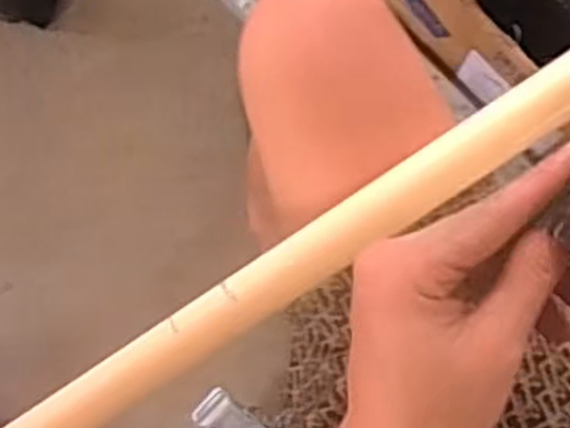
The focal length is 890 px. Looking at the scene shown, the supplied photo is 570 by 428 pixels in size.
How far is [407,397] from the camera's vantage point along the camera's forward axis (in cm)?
32.1

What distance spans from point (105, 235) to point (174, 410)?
215 millimetres

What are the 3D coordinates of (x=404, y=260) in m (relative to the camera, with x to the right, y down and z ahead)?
(0.044, 0.017, 0.321)

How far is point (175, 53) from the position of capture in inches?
39.63

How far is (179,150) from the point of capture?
1.03 m

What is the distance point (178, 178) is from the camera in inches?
40.82

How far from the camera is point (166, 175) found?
1.03 metres

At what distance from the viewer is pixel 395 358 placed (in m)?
0.32

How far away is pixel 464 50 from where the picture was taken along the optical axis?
0.72 m

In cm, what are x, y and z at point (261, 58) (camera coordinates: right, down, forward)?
(-1.1, -7.8, 46.9)

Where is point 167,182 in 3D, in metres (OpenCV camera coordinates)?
(-0.130, -0.033, 1.036)

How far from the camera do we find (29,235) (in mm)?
1015

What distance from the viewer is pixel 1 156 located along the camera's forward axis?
999 mm
